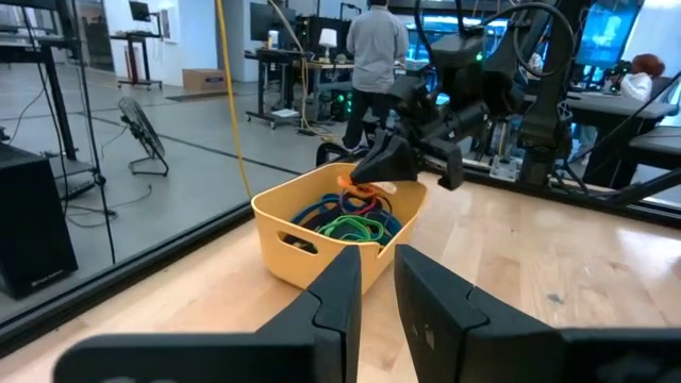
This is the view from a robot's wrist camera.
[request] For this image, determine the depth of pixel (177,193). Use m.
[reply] 2.469 m.
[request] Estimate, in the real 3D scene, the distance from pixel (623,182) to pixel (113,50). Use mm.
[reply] 6817 mm.
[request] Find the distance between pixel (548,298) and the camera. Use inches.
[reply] 14.7 in.
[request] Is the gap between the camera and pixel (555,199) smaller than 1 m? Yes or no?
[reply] Yes.
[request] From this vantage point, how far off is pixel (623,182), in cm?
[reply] 101.5 cm.
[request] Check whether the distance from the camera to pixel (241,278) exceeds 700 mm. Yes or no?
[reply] No.
